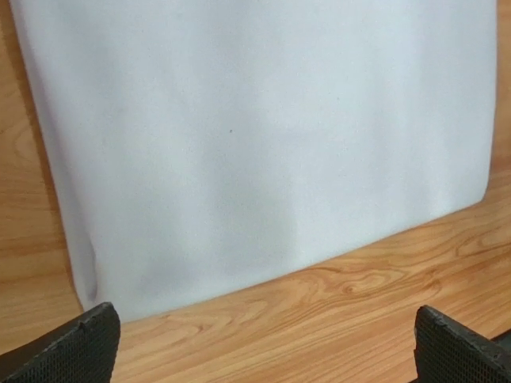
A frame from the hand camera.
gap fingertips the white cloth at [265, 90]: 4.3 in
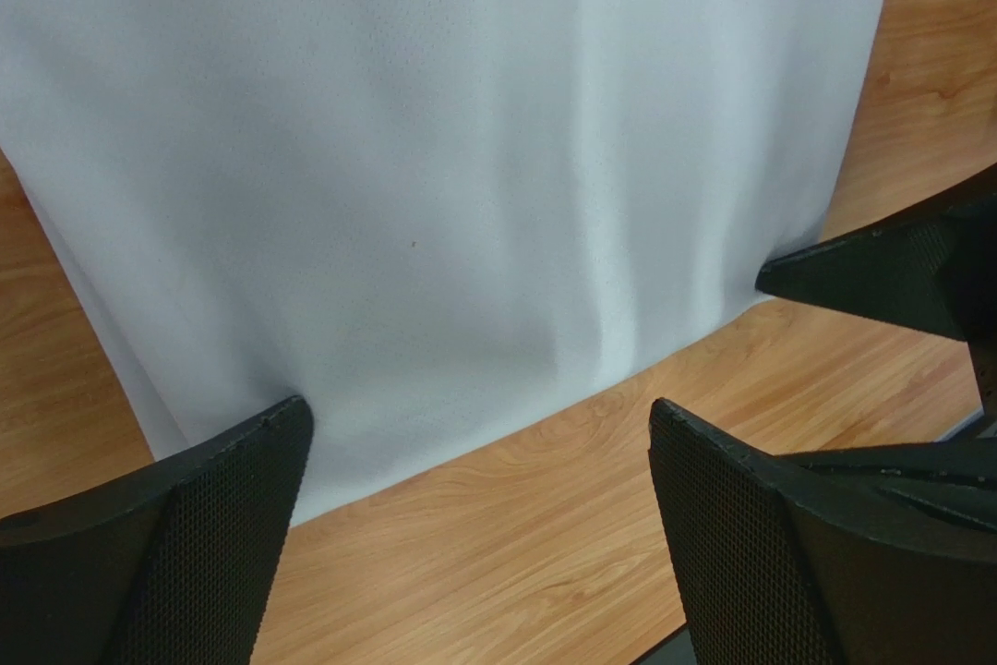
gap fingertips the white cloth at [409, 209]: 2.1 in
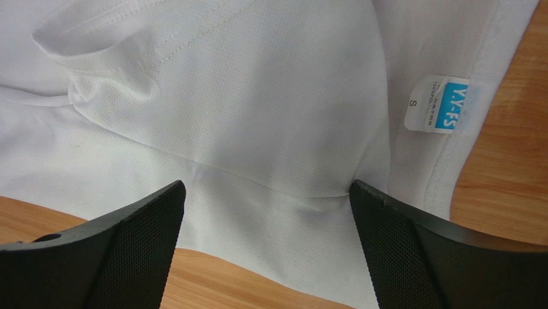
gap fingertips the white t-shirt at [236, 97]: 2.0 in
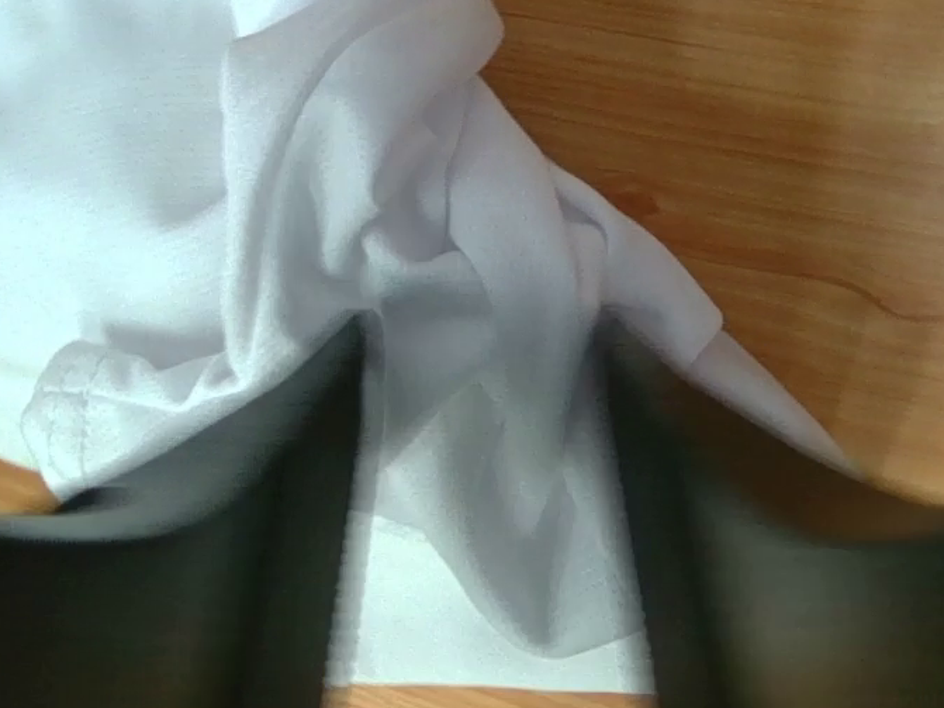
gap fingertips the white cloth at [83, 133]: 3.8 in
